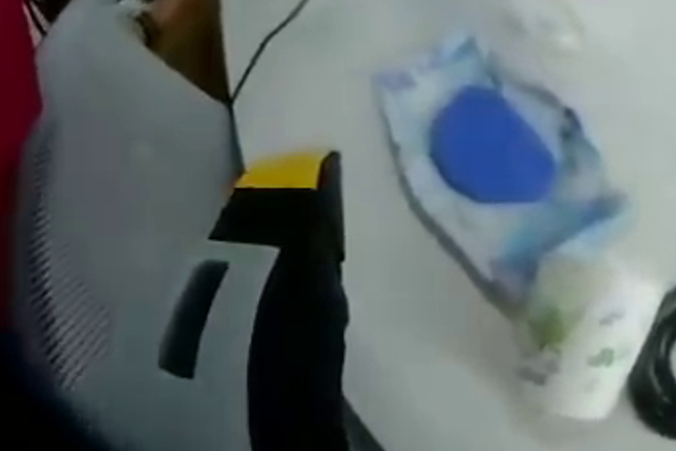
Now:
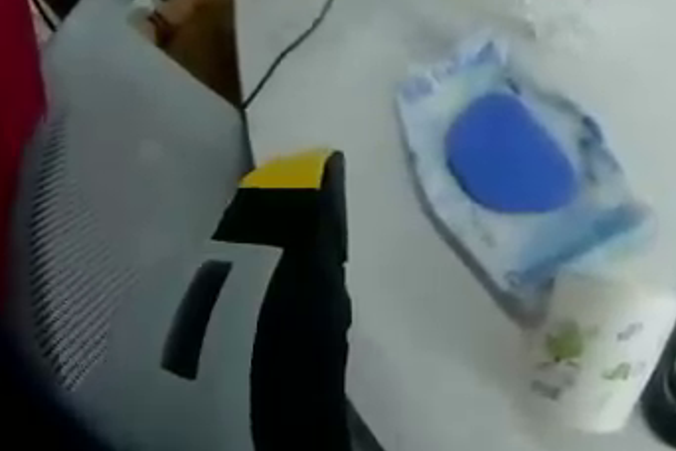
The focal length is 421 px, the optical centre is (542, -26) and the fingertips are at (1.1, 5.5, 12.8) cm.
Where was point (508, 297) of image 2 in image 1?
[493, 286]
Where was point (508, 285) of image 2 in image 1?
[493, 275]
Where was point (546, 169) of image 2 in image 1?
[528, 159]
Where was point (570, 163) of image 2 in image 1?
[551, 153]
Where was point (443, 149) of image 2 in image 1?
[426, 141]
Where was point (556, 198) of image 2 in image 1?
[538, 188]
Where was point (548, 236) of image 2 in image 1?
[531, 225]
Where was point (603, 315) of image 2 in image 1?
[585, 302]
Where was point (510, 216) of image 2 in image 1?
[493, 206]
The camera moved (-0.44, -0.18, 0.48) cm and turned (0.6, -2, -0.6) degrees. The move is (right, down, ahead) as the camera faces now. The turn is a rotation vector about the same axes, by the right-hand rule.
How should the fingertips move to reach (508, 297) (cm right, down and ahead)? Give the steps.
Match in image 1: (493, 286)
Lens distortion: too large to triangulate
Depth by eye ≈ 19.6 cm
Right of the camera ≈ -2.0 cm
Down from the camera ≈ 19.3 cm
Offset = (right, down, depth) - fingertips = (-2.0, 19.3, 19.6) - (1.1, 5.5, 12.8) = (-3.1, 13.8, 6.8) cm
Is that point where the fingertips would close? no
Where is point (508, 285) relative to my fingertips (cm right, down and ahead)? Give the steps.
Match in image 1: (493, 275)
Lens distortion: too large to triangulate
Depth by eye ≈ 19.0 cm
Right of the camera ≈ -1.9 cm
Down from the camera ≈ 17.7 cm
Offset = (right, down, depth) - fingertips = (-1.9, 17.7, 19.0) - (1.1, 5.5, 12.8) = (-3.0, 12.2, 6.2) cm
Is that point where the fingertips would close? no
